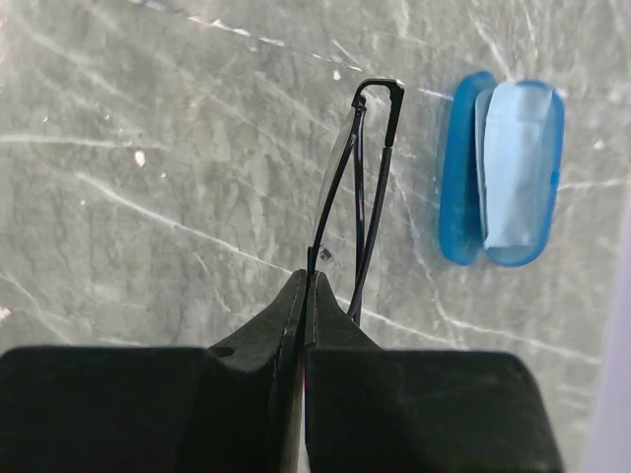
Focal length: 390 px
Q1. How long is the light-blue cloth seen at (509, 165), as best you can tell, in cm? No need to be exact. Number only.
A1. 14

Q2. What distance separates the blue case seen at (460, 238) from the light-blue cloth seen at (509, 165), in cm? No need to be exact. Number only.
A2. 8

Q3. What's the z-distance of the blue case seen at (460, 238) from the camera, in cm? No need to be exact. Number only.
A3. 35

